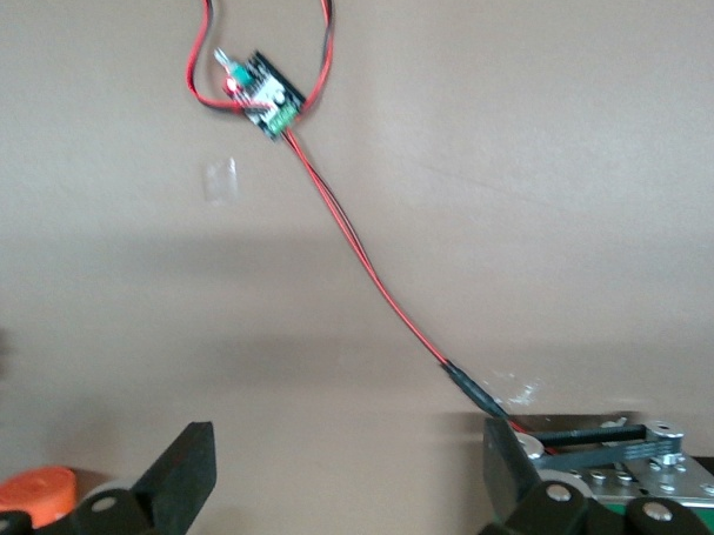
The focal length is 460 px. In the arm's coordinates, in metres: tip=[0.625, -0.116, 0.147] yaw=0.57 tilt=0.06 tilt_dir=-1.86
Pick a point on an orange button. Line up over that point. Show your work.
Orange button: pixel (42, 493)
Where the gripper would land: (375, 318)
Gap right in the picture ≈ -0.231 m
Gap up in the picture ≈ -0.113 m
Picture right, in the arm's axes = (cos(yaw), sin(yaw)) = (cos(0.57), sin(0.57)) = (0.842, 0.540)
Picture up, in the arm's axes = (-sin(yaw), cos(yaw)) = (-0.540, 0.842)
Move = gap right × picture right + gap up × picture up = -0.231 × (0.842, 0.540) + (-0.113) × (-0.540, 0.842) = (-0.133, -0.220) m
Target = tip + move = (0.625, -0.116) + (-0.133, -0.220) = (0.492, -0.336) m
Distance to move = √((-0.133)² + (-0.220)²) = 0.257 m
Already lined up (within 0.02 m)? 0.257 ≥ 0.02, so no
